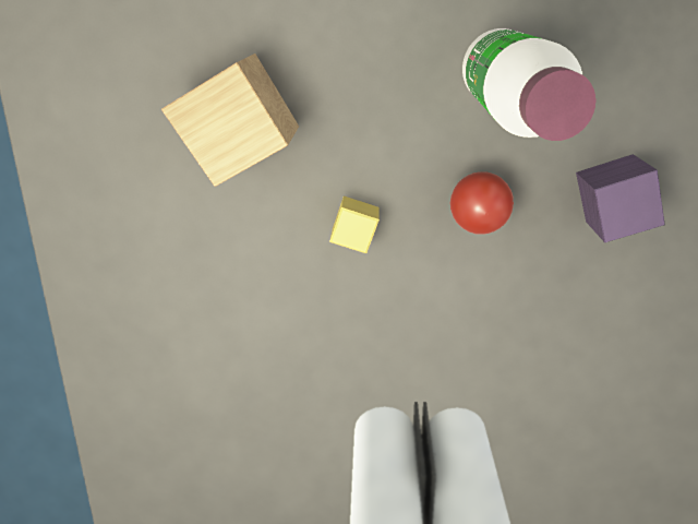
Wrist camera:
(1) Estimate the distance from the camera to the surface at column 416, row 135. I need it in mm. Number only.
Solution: 393
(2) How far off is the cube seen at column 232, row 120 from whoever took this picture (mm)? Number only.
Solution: 340
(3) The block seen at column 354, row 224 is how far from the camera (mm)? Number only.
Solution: 394
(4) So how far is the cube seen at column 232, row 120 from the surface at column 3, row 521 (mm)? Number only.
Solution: 1941
